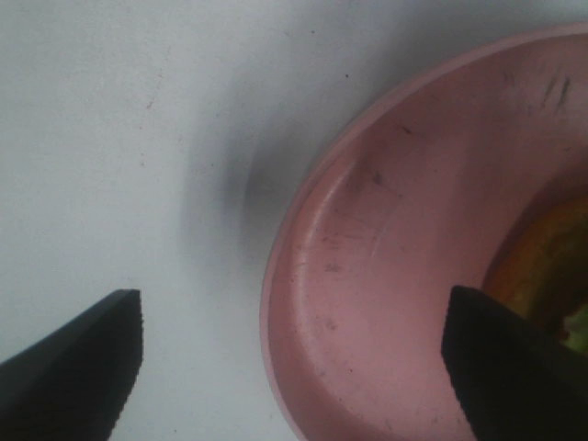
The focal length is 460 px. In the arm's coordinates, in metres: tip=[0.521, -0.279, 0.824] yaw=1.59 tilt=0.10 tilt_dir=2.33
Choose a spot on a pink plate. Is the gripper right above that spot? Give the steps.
Pink plate: pixel (405, 215)
Where the gripper would land: (284, 259)
Offset right in the image ≈ 0.042 m
Offset up in the image ≈ 0.014 m
Image right, in the arm's axes = (cos(yaw), sin(yaw)) = (cos(1.59), sin(1.59)) = (-0.019, 1.000)
Image up, in the arm's axes = (-sin(yaw), cos(yaw)) = (-1.000, -0.019)
Move = offset right × image right + offset up × image up = 0.042 × (-0.019, 1.000) + 0.014 × (-1.000, -0.019) = (-0.015, 0.042) m
New position = tip + move = (0.521, -0.279) + (-0.015, 0.042) = (0.506, -0.237) m
Distance to move = √((-0.015)² + 0.042²) = 0.045 m
Lined up (within 0.02 m)? 0.045 ≥ 0.02, so no
